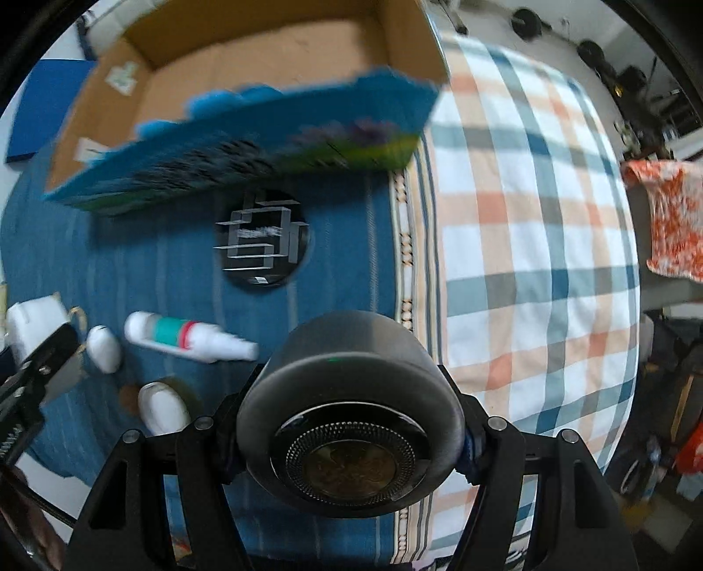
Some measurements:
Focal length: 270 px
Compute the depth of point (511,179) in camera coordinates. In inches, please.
8.9 in

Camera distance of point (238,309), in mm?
232 mm

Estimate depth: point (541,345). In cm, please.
22.8 cm

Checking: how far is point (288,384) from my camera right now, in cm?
6.9 cm

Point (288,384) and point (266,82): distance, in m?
0.253 m

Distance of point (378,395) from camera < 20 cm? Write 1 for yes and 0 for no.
1

